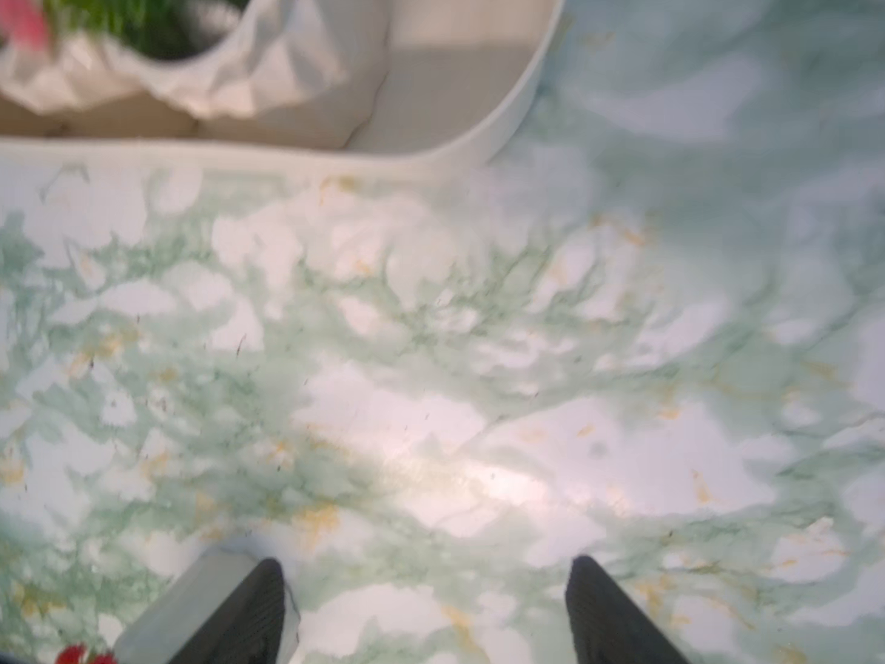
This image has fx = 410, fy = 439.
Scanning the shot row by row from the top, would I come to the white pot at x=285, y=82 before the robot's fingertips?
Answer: yes
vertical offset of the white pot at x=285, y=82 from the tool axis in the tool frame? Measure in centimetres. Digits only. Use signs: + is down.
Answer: -10.2
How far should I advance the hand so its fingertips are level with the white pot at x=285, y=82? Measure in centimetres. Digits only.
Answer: 9.9
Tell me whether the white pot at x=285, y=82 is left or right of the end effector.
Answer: left
